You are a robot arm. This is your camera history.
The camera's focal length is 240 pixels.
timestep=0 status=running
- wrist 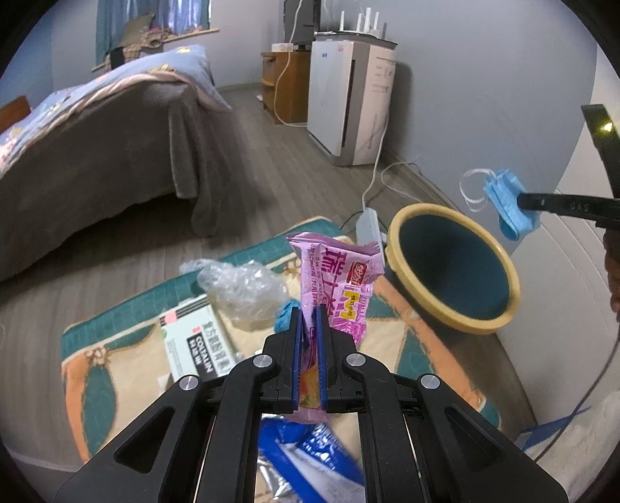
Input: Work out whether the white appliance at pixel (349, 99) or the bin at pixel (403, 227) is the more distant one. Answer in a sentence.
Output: The farther one is the white appliance.
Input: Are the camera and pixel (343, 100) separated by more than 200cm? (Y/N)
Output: N
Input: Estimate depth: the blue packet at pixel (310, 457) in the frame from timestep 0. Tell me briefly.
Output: Somewhere near 14.8cm.
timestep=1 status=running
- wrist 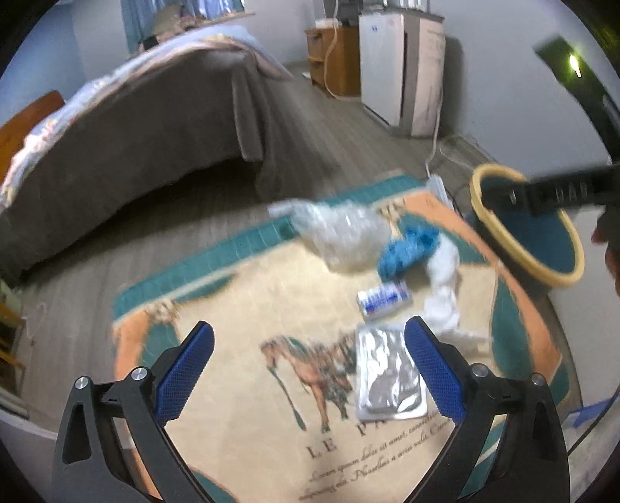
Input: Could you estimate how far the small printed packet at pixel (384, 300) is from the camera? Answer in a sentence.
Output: The depth is 23.3cm.
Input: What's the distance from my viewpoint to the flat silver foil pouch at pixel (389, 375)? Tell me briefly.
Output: Estimated at 18.9cm.
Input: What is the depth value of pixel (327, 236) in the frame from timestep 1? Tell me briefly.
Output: Around 26.0cm.
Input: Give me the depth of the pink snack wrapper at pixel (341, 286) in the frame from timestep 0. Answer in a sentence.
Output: It's about 14.0cm away.
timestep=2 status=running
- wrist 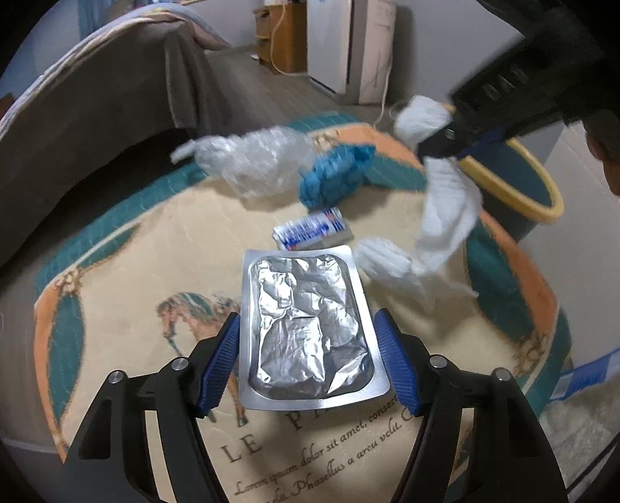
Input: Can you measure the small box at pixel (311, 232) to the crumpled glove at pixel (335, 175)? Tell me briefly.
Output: About 4.8cm.
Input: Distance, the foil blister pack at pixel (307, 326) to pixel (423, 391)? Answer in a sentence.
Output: They're about 6.3cm apart.
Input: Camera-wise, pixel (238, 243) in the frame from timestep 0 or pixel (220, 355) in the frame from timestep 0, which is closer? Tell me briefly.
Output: pixel (220, 355) in the frame from timestep 0
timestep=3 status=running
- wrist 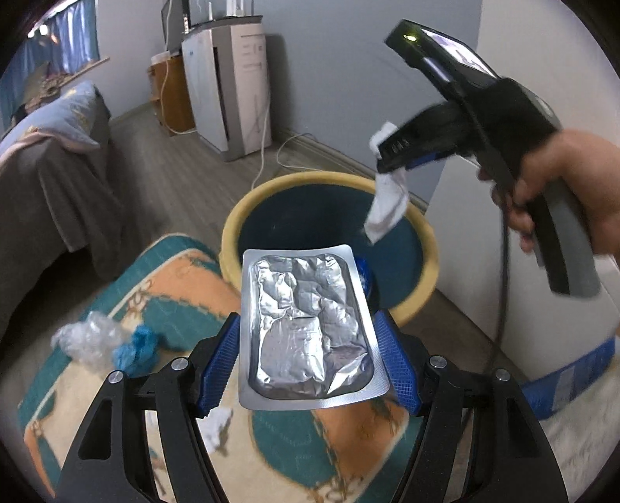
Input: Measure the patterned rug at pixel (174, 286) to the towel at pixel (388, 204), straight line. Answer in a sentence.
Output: It's about 25.2cm.
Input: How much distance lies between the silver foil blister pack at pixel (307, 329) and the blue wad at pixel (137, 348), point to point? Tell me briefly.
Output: approx 18.2cm
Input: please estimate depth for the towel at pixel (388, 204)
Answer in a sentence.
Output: It's roughly 20.5cm from the lens.
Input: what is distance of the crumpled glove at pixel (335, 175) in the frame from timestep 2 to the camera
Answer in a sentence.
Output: It's 17.7cm away.
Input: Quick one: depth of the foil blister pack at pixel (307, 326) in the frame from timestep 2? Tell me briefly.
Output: 11.0cm, roughly.
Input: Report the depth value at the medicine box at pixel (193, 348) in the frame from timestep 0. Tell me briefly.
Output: About 21.3cm.
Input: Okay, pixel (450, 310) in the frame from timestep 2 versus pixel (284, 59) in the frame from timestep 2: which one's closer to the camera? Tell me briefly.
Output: Pixel (450, 310) in the frame from timestep 2, I think.
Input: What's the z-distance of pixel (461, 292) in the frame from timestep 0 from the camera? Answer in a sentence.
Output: It's about 44.0cm away.
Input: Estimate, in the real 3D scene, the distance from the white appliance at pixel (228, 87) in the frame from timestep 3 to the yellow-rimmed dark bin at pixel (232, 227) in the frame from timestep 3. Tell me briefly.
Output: approx 72.3cm
